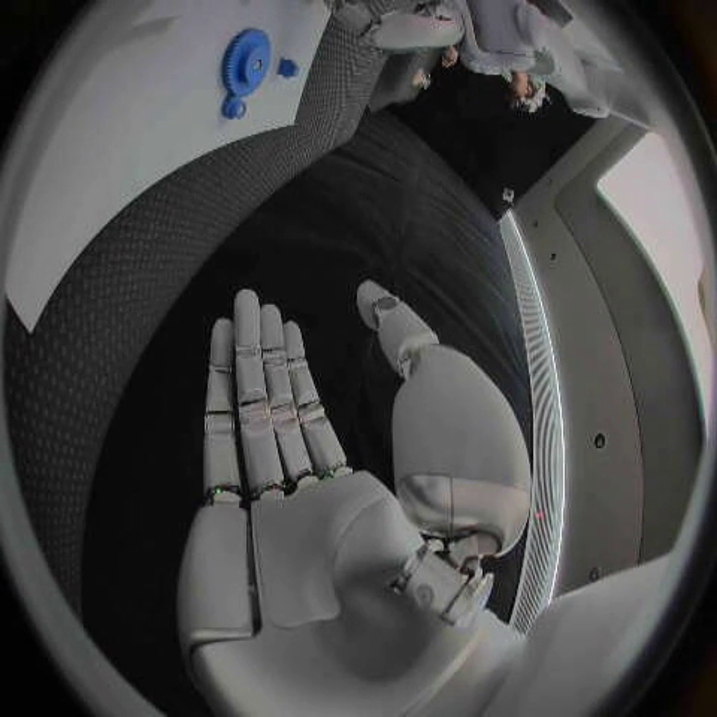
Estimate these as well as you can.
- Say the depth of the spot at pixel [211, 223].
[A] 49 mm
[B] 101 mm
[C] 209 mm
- [C] 209 mm
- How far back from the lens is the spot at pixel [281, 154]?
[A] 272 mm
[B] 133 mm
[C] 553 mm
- [A] 272 mm
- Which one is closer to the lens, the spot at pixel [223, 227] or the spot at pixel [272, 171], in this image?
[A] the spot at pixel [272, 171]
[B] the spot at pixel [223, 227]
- [B] the spot at pixel [223, 227]
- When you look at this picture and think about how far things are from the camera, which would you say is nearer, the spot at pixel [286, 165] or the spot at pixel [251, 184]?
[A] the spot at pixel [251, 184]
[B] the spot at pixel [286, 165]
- [A] the spot at pixel [251, 184]
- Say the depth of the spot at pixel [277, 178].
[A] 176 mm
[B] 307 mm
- [B] 307 mm
